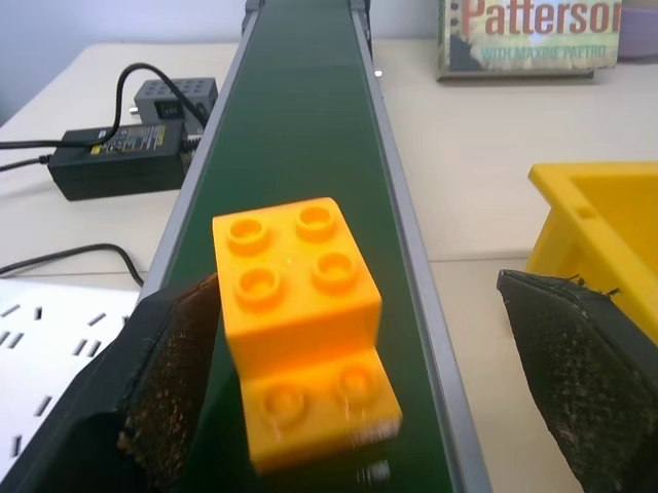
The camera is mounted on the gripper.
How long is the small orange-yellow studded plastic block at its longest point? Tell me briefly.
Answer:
Roughly 5.9 cm.
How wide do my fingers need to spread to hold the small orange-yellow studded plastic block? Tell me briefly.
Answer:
3.1 cm, roughly.
